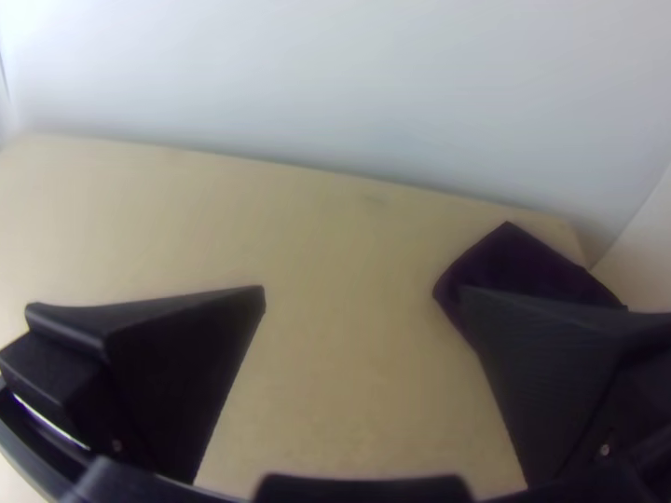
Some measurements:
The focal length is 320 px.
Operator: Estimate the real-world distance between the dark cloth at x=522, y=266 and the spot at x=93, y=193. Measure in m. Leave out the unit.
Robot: 0.559
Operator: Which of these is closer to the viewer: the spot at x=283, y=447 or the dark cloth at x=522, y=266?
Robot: spot at x=283, y=447
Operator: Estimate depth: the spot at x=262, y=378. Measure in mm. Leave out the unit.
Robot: 251
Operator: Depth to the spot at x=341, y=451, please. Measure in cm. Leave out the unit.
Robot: 21.7
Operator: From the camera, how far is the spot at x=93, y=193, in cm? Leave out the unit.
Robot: 36.0
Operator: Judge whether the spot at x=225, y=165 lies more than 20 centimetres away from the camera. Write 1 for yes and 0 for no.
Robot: 1
